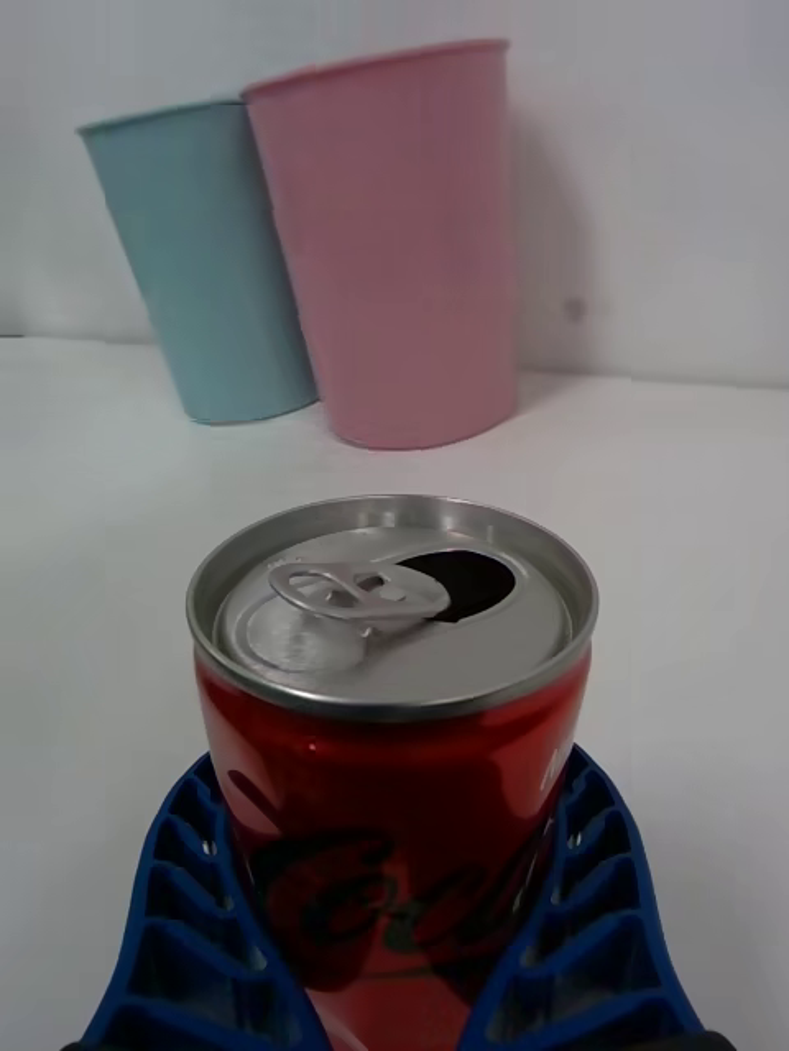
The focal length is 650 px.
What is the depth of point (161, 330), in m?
0.515
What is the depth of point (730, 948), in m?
0.166
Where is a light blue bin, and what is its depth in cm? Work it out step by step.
Position in the image: (206, 263)
Opposite edges: (160, 113), (243, 422)
Size in pixels = √((243 − 160)² + (422 − 113)²) = 320 px
True size ≈ 21.7 cm
Depth = focal length × true size / size in pixels = 650 × 21.7 / 320 = 44.1 cm
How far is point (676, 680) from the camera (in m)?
0.242
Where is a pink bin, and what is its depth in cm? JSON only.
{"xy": [403, 248], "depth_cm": 37.2}
